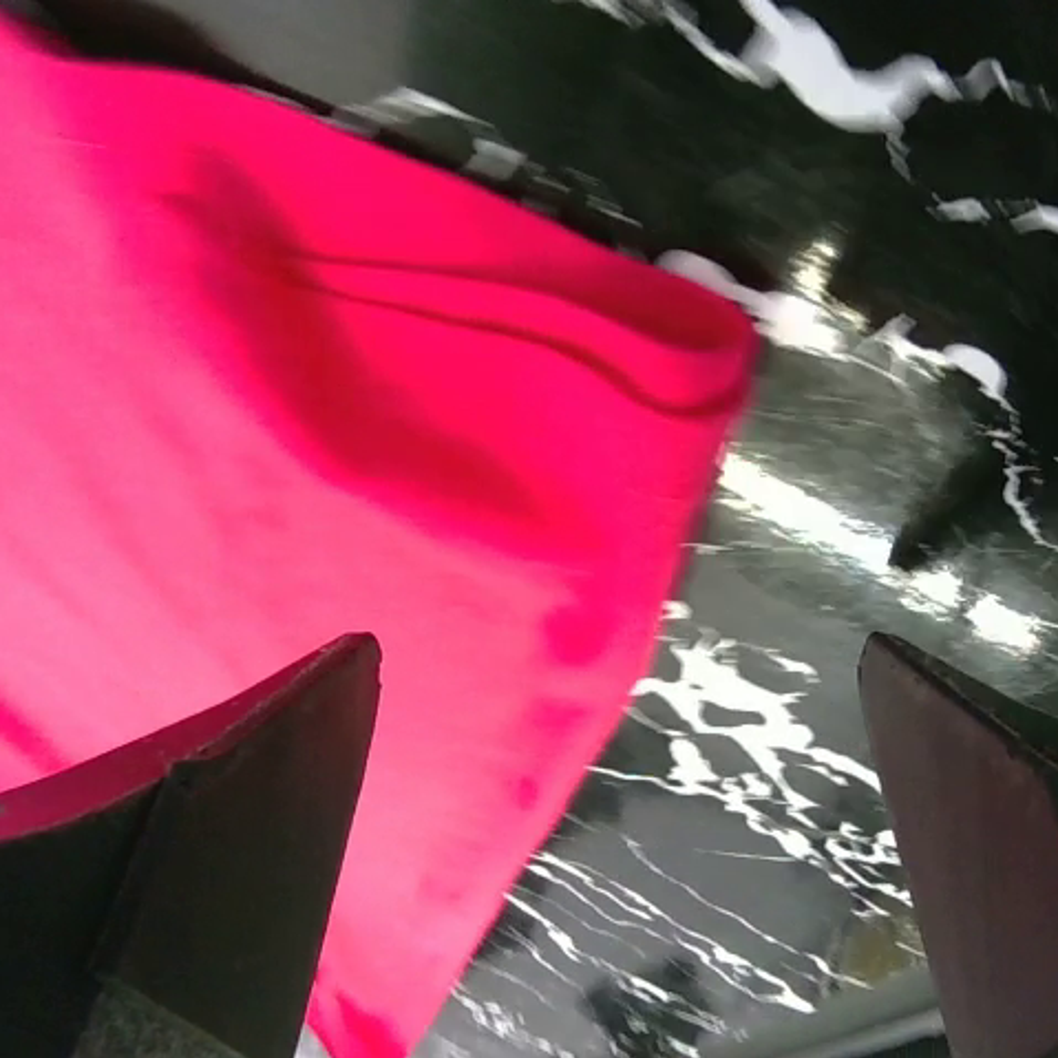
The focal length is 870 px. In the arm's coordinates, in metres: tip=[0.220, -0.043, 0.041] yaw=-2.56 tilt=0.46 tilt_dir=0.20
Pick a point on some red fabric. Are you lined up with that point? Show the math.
Red fabric: pixel (261, 387)
Where the gripper would land: (674, 559)
Error right in the picture ≈ -0.088 m
Error up in the picture ≈ 0.021 m
Picture right, in the arm's axes = (cos(yaw), sin(yaw)) = (cos(-2.56), sin(-2.56)) = (-0.836, -0.549)
Picture up, in the arm's axes = (-sin(yaw), cos(yaw)) = (0.549, -0.836)
Move = error right × picture right + error up × picture up = -0.088 × (-0.836, -0.549) + 0.021 × (0.549, -0.836) = (0.085, 0.031) m
New position = tip + move = (0.220, -0.043) + (0.085, 0.031) = (0.305, -0.012) m
Distance to move = √(0.085² + 0.031²) = 0.090 m
Lined up (within 0.02 m)? 0.090 ≥ 0.02, so no
